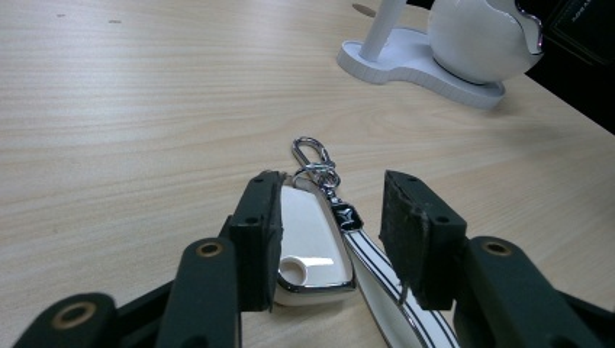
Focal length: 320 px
Please report the distance between the lens and the point at x=293, y=28. Give it in cm. 34.5 centimetres
How far from the camera would you say the stand near x=405, y=55 is? Give it in cm. 35.7 centimetres
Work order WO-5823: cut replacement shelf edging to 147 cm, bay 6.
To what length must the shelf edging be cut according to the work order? 147 cm
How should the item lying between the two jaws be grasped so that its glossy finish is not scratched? Gently, by its sides
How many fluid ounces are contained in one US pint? One US pint contains 16 US fluid ounces.
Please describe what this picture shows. Two black gripper jaws are positioned around a white key fob with a strap and metal clip on a light wood-grain surface, with a glossy white rounded object and a white stand behind.
Can you estimate how far the stand near x=405, y=55 is from the white fob near x=309, y=247? Give it in cm. 29.4 centimetres
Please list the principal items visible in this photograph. Key fob, strap, metal clip, white rounded object, white stand, gripper jaws
Quick check: how far is the point at x=332, y=270 from the point at x=99, y=148? Give it in cm. 12.8 centimetres
